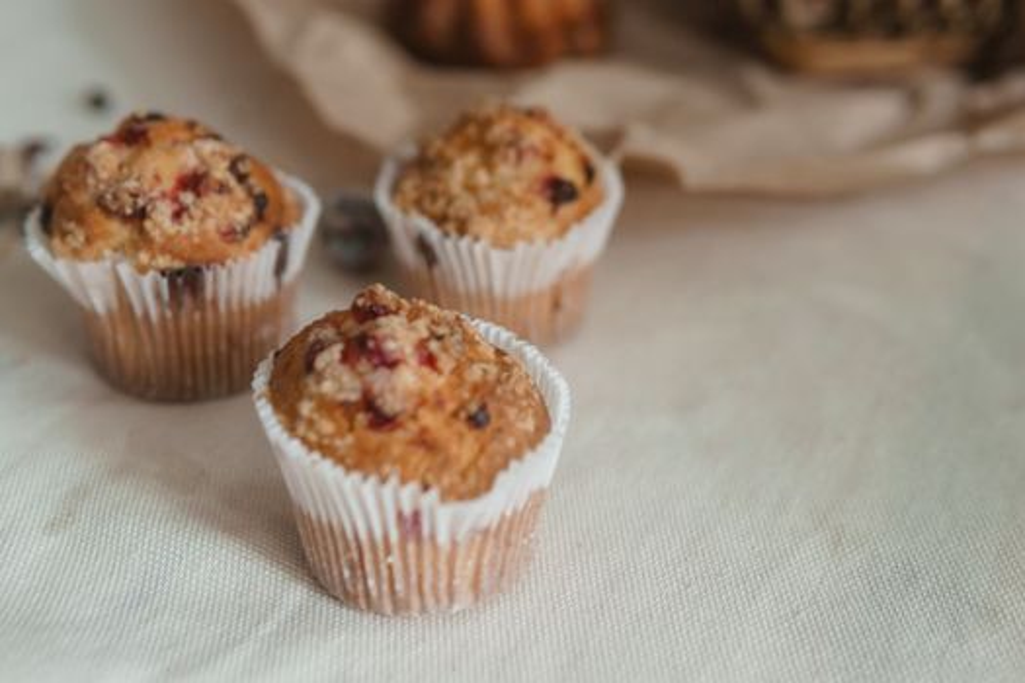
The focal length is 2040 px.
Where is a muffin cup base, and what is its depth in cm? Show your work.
Position in the image: (420, 562)
Opposite edges: (311, 568), (532, 555)
Apparent span = √((532 - 311)² + (568 - 555)²) = 221 px
Actual span ≈ 5.0 cm
Distance = focal length · actual span / apparent span = 2040 · 5.0 / 221 = 46.2 cm
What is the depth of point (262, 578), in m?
0.472
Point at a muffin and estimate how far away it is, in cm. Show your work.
Position in the image: (410, 449)
Opposite edges: (356, 297), (469, 602)
Apparent span = √((469 - 356)² + (602 - 297)²) = 325 px
Actual span ≈ 7.2 cm
Distance = focal length · actual span / apparent span = 2040 · 7.2 / 325 = 45.2 cm
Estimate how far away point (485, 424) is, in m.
0.451
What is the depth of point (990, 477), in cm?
51.4
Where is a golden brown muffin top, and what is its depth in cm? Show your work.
Position in the image: (407, 395)
Opposite edges: (276, 358), (545, 434)
Apparent span = √((545 - 276)² + (434 - 358)²) = 280 px
Actual span ≈ 6.2 cm
Distance = focal length · actual span / apparent span = 2040 · 6.2 / 280 = 45.2 cm
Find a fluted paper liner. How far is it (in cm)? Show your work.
Position in the image: (414, 518)
Opposite edges: (301, 537), (551, 475)
Apparent span = √((551 - 301)² + (537 - 475)²) = 258 px
Actual span ≈ 5.7 cm
Distance = focal length · actual span / apparent span = 2040 · 5.7 / 258 = 45.1 cm
